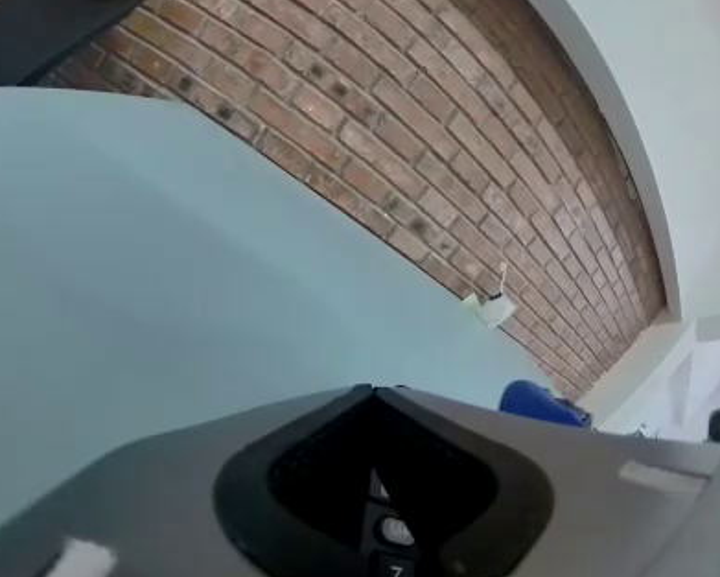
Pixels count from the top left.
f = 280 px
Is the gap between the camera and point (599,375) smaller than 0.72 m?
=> No.
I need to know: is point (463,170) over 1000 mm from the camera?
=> No.
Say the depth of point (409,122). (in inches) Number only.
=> 20.8
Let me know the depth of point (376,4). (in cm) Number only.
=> 39.3
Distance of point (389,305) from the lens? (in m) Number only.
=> 0.371
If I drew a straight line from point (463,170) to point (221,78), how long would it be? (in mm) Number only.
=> 571
